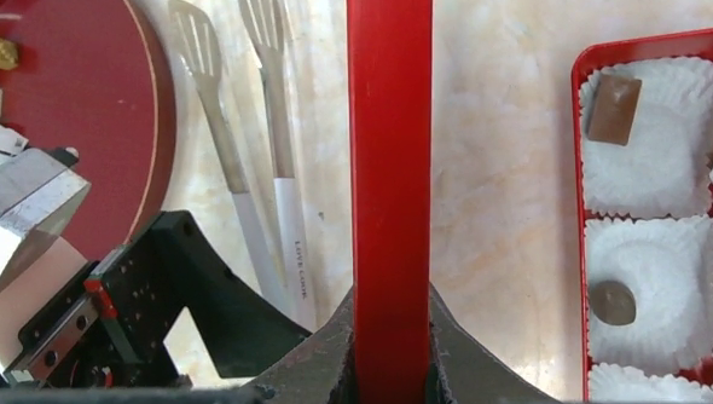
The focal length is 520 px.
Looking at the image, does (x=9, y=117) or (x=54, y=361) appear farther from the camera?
(x=9, y=117)

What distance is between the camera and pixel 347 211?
36.3 cm

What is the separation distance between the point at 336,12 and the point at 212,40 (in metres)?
0.108

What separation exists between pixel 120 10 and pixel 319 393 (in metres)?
0.468

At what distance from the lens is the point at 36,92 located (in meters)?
0.509

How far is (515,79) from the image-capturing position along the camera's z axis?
31.1 cm

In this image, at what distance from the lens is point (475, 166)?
12.68 inches

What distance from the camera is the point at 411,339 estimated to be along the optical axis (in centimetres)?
8.3

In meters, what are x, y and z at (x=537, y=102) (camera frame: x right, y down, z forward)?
(0.109, -0.060, 0.306)

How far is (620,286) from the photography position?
281mm

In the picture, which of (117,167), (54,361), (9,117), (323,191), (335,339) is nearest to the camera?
(335,339)

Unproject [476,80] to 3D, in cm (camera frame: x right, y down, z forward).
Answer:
(7.6, -7.6, 32.3)

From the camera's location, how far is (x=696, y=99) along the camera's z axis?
0.864 ft

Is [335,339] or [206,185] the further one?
[206,185]

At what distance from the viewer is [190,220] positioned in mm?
273

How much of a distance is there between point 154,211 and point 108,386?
21.1cm

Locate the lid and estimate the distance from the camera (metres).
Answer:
(389, 108), 0.076 metres

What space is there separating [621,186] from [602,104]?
0.158 feet
